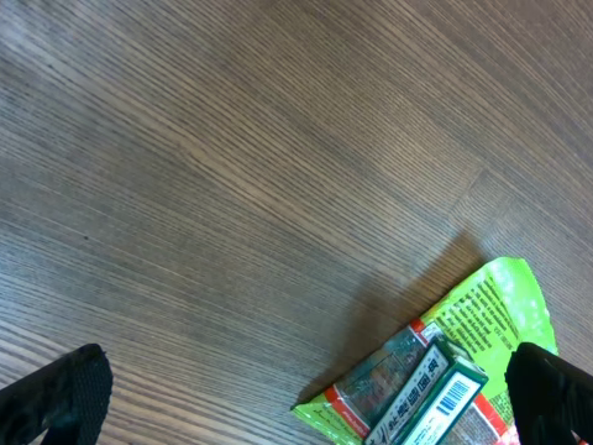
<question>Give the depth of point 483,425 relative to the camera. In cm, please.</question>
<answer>27.8 centimeters</answer>
